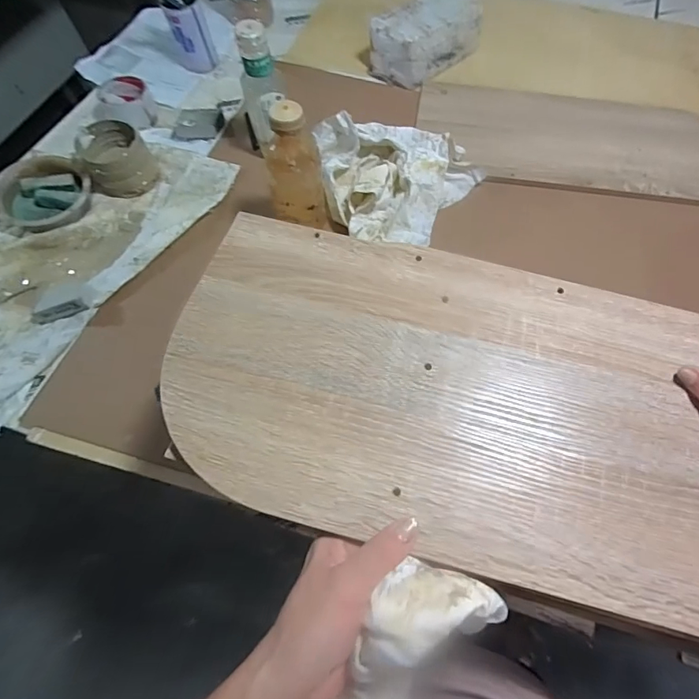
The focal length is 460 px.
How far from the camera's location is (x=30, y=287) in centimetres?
71.5

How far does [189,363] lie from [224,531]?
51.69 inches

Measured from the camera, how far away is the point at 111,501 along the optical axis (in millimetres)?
1503

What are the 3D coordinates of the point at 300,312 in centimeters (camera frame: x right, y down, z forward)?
(-3.6, -3.2, 38.5)

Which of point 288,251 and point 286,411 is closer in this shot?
point 286,411

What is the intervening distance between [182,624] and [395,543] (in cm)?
144.1

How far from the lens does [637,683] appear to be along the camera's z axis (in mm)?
1200

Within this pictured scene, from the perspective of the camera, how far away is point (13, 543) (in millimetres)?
1519

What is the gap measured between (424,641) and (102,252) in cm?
69.8

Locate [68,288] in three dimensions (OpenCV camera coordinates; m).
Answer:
(-0.382, -0.090, 0.698)

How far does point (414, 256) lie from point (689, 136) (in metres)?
0.733

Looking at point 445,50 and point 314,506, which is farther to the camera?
point 445,50

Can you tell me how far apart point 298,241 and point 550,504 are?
29.6cm

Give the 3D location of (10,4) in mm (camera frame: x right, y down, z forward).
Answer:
(-985, -1026, 1437)

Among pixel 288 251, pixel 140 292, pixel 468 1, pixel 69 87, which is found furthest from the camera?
pixel 69 87

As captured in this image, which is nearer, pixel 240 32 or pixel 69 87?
pixel 240 32

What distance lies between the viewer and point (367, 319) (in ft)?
1.241

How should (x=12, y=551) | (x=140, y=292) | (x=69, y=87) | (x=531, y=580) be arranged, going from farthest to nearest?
(x=69, y=87)
(x=12, y=551)
(x=140, y=292)
(x=531, y=580)

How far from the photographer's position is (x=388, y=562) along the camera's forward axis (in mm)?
296

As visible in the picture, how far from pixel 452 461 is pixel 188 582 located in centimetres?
143.0

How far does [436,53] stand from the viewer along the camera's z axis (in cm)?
79.8

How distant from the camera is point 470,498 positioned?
0.315 m

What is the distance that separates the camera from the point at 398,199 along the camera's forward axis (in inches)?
26.59
